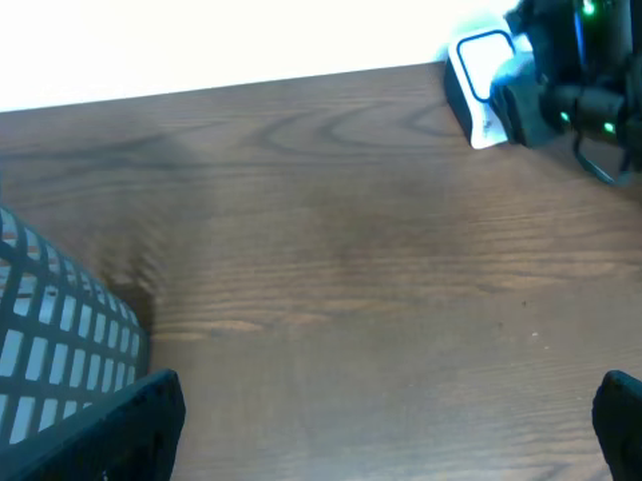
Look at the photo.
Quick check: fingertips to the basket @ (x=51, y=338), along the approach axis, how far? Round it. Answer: 0.16 meters
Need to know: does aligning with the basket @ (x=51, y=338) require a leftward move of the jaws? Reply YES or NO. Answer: YES
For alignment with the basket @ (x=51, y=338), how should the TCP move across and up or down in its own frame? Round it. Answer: 0.22 meters to the left, 0.11 meters down
